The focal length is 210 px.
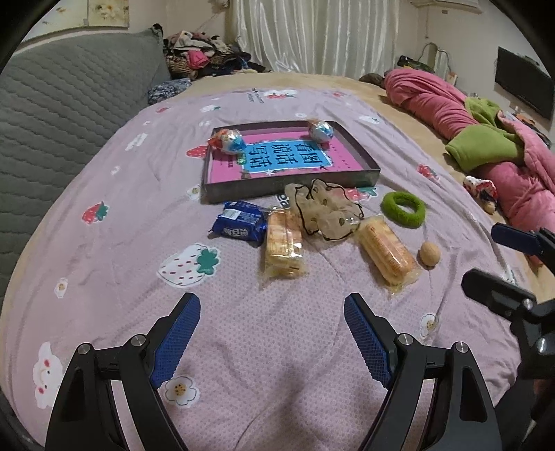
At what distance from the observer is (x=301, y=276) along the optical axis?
0.231m

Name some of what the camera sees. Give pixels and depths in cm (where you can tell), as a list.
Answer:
- walnut [430, 254]: 22.7 cm
- blue biscuit pack [240, 223]: 26.0 cm
- shallow dark tray [254, 188]: 32.4 cm
- purple strawberry quilt [242, 347]: 17.9 cm
- beige scrunchie [326, 210]: 24.2 cm
- grey headboard cushion [62, 103]

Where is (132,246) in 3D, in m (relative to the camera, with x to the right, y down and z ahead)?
(-0.199, 0.013, 0.254)

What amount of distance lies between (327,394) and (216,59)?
6.730 ft

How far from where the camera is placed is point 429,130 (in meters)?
0.620

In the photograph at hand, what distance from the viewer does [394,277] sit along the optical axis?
8.18 inches

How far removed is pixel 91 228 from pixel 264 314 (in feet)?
1.077

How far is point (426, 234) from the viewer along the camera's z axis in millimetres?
264

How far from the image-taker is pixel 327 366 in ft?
0.537

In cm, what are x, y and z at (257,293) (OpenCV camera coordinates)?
(-1.7, 5.8, 21.8)

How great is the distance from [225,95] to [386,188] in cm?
72.6

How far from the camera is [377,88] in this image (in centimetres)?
112.1

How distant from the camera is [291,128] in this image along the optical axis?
1.549 feet

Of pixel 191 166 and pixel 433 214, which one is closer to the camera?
pixel 433 214

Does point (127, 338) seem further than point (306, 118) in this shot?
No

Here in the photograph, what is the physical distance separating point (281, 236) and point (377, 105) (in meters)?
0.882

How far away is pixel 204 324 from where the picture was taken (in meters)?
0.193

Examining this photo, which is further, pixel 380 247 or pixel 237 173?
pixel 237 173
